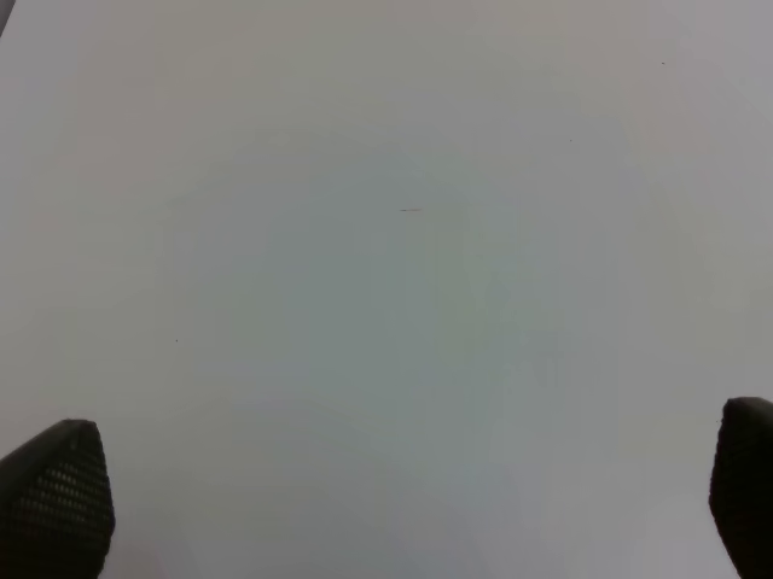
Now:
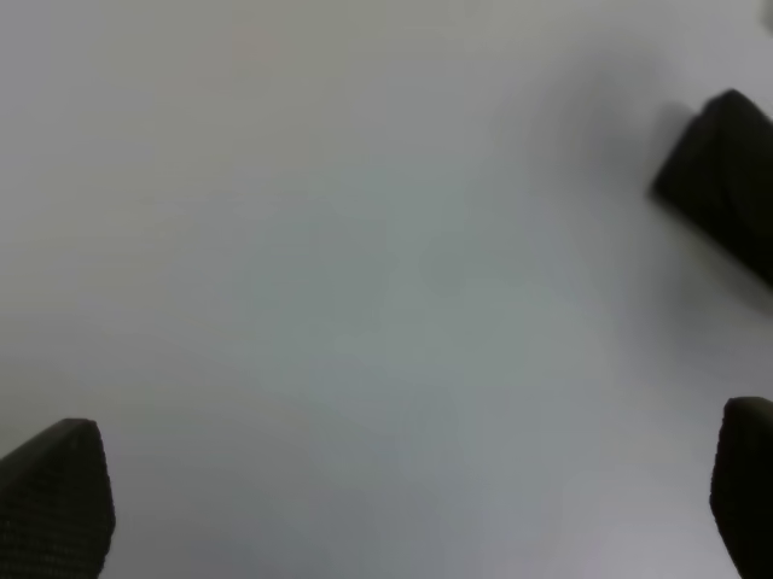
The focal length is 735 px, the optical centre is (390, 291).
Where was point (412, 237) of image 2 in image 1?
[575, 346]
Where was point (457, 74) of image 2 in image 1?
[611, 202]
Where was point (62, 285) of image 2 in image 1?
[253, 382]
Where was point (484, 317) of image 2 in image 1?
[656, 426]
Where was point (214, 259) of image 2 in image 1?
[386, 363]
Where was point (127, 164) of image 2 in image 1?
[313, 282]
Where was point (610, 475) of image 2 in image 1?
out of view
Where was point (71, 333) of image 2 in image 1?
[258, 425]
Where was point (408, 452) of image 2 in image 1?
[583, 562]
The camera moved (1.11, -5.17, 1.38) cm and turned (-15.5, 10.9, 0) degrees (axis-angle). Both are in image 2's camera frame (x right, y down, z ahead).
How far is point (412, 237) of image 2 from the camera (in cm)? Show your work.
Same point in image 1: (575, 346)
Lens distortion: small
Without the rotation = (575, 346) rotated by (15.5, -10.9, 0) degrees = (432, 146)
Shift in y = 146 - 237 = -91 px
Pixels from centre = 146 - 291 = -145 px
Depth = (focal length * move down - pixels from centre * move ahead) / shift = (735 * (-5.17) - (-145) * 1.38) / (-91) = (-3799.95 - (-200.1)) / (-91) = -3599.85 / (-91) = 39.6 cm
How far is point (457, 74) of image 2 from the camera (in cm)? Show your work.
Same point in image 1: (611, 202)
Lens distortion: small
Without the rotation = (611, 202) rotated by (15.5, -10.9, 0) degrees = (475, -5)
Shift in y = -5 - 74 = -79 px
Pixels from centre = -5 - 291 = -296 px
Depth = (focal length * move down - pixels from centre * move ahead) / shift = (735 * (-5.17) - (-296) * 1.38) / (-79) = (-3799.95 - (-408.48)) / (-79) = -3391.47 / (-79) = 42.9 cm
